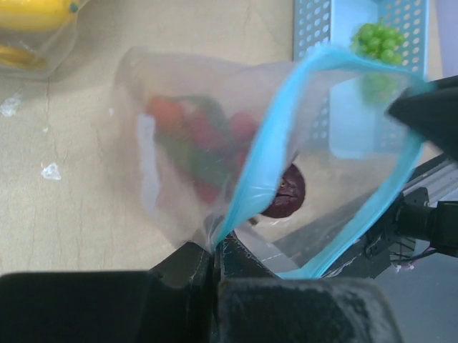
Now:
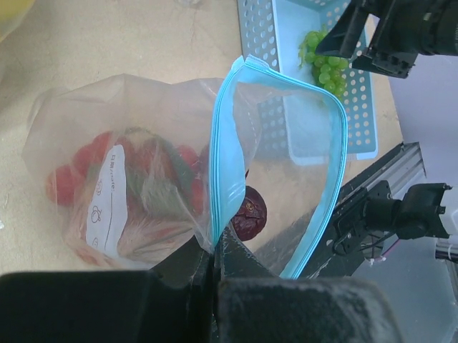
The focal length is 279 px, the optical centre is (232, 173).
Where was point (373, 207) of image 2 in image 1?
[407, 213]
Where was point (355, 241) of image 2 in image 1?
[383, 244]
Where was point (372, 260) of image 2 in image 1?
[399, 267]
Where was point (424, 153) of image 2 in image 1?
out of view
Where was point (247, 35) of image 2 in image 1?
[301, 22]
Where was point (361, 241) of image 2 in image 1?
[390, 245]
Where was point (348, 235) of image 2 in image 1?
[379, 238]
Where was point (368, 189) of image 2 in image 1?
[404, 194]
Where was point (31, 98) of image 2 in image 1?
[95, 65]
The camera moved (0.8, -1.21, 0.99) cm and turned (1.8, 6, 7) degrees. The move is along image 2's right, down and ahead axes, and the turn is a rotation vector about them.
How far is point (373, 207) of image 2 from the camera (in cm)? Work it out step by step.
Match in image 1: (407, 213)
Lens distortion: small
With the camera's turn undone = (407, 213) rotated by (-1.8, -6, -7) degrees = (373, 201)
Shift in y = 201 - 207 = -6 px, too small to triangulate
Depth by eye ≈ 53.3 cm
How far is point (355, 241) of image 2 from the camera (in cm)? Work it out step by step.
Match in image 1: (383, 244)
Lens distortion: small
With the camera's turn undone = (383, 244) rotated by (-1.8, -6, -7) degrees = (356, 233)
Shift in y = 233 - 241 = -8 px, too small to triangulate
Depth by eye ≈ 52.9 cm
